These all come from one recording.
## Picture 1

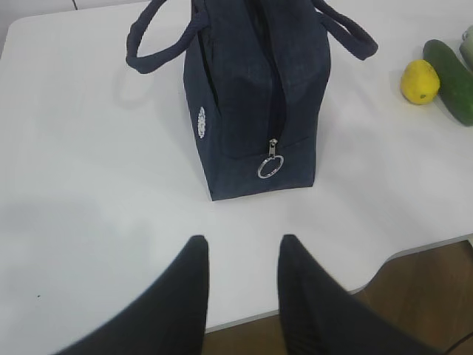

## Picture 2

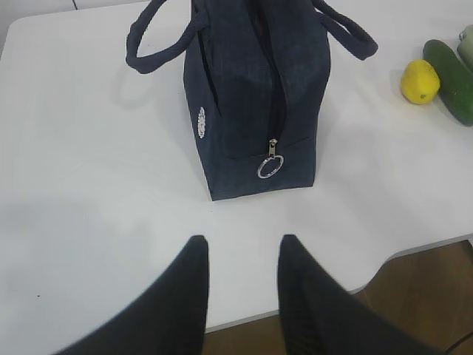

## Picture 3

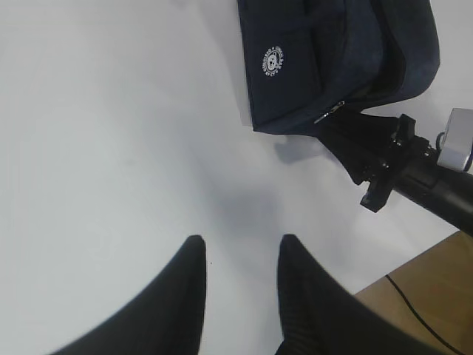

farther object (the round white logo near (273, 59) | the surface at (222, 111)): The surface at (222, 111)
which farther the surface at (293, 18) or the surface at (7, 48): The surface at (7, 48)
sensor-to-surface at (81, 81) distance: 42.9 cm
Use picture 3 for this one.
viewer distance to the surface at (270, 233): 45.9 cm
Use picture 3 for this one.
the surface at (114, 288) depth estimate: 39.9 cm
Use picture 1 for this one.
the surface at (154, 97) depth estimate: 51.3 cm
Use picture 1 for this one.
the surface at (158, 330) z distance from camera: 6.8 cm
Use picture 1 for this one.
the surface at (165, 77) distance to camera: 53.8 cm
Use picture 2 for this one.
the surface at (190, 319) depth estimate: 8.6 cm
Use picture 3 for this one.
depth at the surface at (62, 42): 43.1 cm
